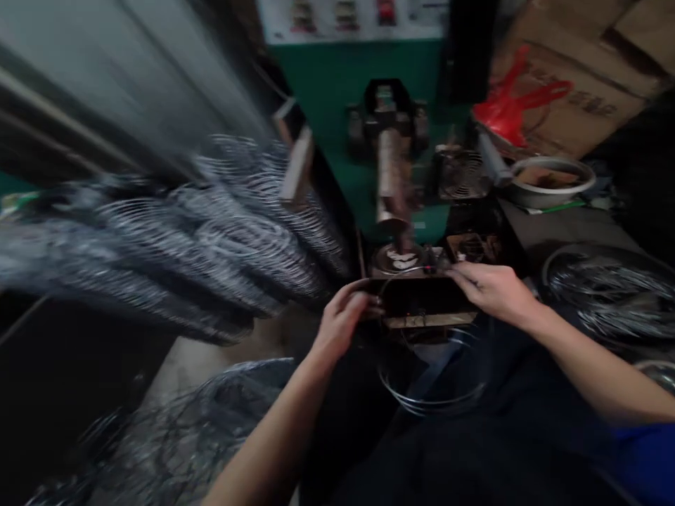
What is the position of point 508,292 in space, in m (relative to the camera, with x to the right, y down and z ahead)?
(0.188, 0.061, 0.202)

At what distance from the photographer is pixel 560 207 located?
611 millimetres

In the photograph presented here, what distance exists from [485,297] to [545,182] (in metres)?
0.791

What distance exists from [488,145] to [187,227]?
78.0 centimetres

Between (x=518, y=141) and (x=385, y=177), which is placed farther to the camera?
(x=518, y=141)

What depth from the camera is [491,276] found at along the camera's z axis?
211mm

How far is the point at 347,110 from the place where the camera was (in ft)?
1.499

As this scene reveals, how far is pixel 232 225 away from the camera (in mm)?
724

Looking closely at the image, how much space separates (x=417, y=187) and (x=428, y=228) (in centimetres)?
28.9

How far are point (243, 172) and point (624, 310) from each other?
1177 mm

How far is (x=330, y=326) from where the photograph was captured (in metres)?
0.334

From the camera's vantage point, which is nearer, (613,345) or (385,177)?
(385,177)

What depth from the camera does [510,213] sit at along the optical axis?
687 millimetres

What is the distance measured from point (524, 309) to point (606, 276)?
537 millimetres

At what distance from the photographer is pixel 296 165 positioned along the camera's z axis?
0.483 m

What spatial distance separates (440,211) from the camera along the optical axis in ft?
2.431

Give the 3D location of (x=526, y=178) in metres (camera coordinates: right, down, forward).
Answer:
(0.685, -0.378, 0.641)

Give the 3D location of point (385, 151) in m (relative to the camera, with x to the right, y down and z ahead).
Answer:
(0.079, -0.226, 0.366)

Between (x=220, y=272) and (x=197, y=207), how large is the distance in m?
0.259

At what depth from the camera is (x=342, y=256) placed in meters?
0.919
